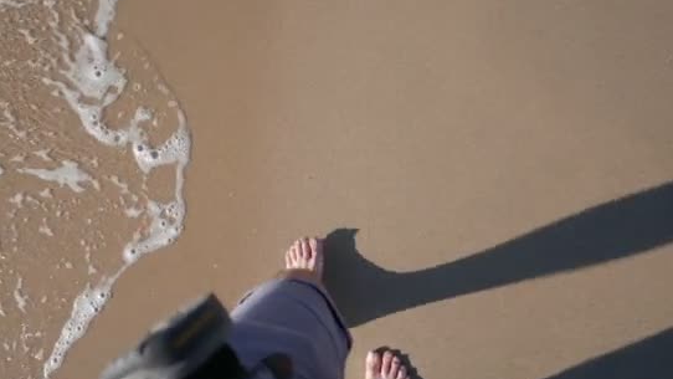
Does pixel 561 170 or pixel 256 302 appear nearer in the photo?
pixel 256 302

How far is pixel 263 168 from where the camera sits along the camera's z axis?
5.74ft

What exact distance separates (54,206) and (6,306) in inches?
10.6

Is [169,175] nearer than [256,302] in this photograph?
No

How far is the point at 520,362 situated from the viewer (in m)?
1.57

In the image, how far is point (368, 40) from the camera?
174 cm

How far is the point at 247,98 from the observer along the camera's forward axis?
1.78 m

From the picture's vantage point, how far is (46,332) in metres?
1.79

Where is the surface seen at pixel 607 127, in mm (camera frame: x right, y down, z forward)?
(597, -137, 1617)

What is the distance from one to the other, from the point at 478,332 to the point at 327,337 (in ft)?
1.47

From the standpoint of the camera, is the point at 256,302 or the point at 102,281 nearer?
the point at 256,302

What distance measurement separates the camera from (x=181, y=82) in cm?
182

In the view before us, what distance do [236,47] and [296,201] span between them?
1.34 ft

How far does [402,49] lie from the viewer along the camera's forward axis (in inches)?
67.8

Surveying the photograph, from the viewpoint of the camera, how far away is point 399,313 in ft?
5.42

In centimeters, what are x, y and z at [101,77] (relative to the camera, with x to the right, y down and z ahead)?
(-60, -28, 187)

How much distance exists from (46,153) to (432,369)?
3.54 ft

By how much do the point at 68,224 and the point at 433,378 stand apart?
37.6 inches

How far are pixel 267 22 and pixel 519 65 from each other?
609mm

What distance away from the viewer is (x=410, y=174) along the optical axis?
1674 millimetres

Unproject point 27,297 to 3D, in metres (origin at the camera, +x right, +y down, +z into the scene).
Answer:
(-0.76, 0.27, 1.81)
